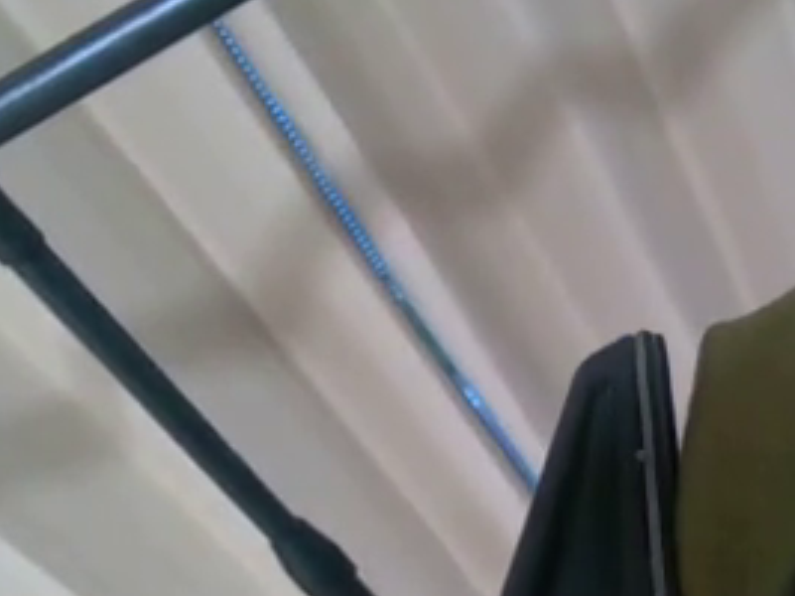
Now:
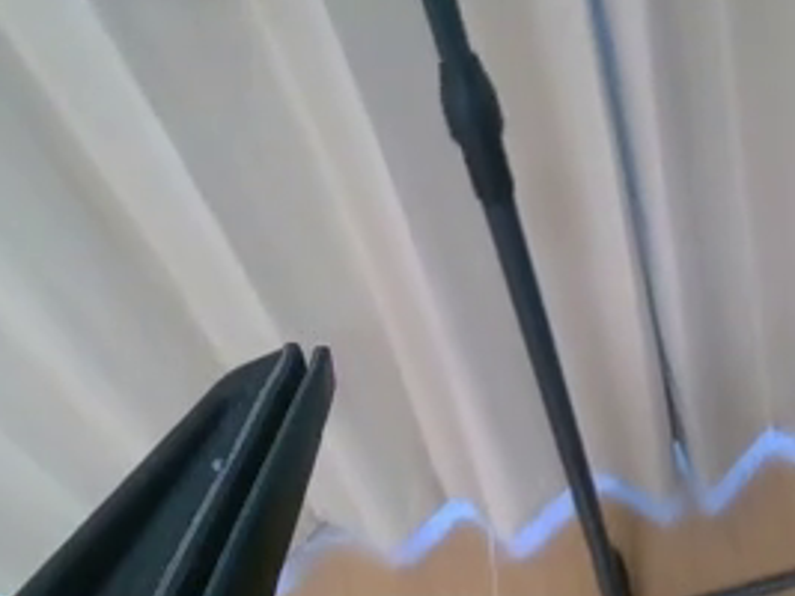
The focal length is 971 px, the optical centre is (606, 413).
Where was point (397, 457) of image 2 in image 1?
out of view
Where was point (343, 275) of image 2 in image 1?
out of view
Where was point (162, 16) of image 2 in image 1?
[48, 503]
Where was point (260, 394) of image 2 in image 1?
on the gripper
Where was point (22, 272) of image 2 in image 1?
out of view
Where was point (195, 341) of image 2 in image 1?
out of view
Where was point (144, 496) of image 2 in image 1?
on the gripper
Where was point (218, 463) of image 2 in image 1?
on the gripper
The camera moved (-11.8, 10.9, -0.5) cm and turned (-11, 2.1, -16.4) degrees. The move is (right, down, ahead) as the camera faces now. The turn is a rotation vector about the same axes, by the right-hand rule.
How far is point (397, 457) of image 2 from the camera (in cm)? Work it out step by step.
In image 1: out of view, so can't triangulate
Depth by eye ≈ 127.1 cm
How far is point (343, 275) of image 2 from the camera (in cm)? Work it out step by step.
In image 1: out of view, so can't triangulate
Depth by eye ≈ 105.1 cm
